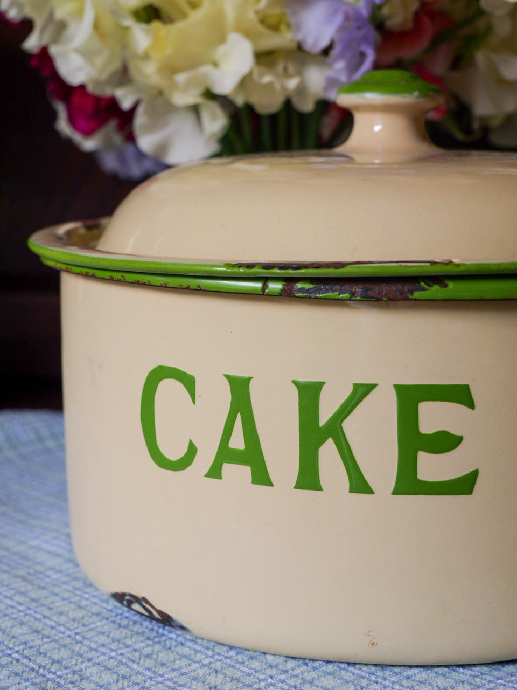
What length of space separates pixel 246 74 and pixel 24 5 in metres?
0.17

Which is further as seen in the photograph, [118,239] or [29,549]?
[29,549]

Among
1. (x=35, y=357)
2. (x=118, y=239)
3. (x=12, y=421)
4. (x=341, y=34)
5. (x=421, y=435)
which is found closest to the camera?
(x=421, y=435)

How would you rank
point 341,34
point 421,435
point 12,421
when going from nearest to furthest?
point 421,435 < point 341,34 < point 12,421

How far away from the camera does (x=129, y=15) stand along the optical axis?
53 cm

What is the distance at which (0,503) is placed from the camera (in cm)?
59

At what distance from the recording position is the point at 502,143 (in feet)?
2.27

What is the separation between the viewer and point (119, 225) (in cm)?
42

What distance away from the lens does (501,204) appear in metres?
0.34

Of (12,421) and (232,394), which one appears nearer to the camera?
(232,394)

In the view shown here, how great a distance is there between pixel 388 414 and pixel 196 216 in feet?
0.42

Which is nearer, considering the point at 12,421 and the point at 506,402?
the point at 506,402

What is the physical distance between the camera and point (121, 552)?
0.41 meters

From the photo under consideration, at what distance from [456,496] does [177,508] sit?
0.13 metres

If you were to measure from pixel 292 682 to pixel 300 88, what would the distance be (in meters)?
0.39

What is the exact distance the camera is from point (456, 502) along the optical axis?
1.11 feet

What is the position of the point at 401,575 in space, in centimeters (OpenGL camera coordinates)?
(6, -10, -35)

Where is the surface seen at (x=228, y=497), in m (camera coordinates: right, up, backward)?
(-0.01, -0.07, -0.36)

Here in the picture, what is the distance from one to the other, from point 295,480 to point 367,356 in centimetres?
6

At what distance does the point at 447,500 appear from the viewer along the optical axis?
1.11ft

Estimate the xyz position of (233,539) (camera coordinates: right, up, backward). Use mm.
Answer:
(-11, -89, -361)

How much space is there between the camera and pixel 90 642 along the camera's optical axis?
0.40 m

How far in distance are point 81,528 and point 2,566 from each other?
0.25ft
